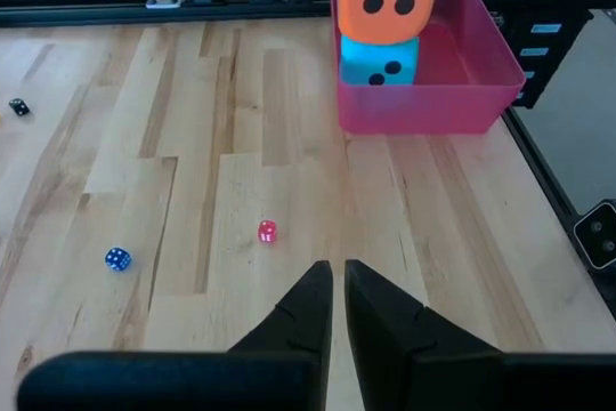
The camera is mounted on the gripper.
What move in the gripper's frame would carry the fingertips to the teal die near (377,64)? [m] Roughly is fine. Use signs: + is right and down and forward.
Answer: [+0.06, -0.07, +0.31]
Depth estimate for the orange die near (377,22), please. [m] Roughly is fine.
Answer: 0.34
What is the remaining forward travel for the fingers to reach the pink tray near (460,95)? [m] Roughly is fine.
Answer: 0.28
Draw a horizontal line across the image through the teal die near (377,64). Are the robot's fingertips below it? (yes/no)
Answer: Yes
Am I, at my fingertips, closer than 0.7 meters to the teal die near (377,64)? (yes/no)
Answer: Yes
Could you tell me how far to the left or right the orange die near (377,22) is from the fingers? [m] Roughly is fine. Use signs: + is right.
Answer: +0.05
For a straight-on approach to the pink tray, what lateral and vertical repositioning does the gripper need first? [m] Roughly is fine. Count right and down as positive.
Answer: [+0.14, -0.04]
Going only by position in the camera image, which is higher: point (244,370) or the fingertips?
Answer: The fingertips
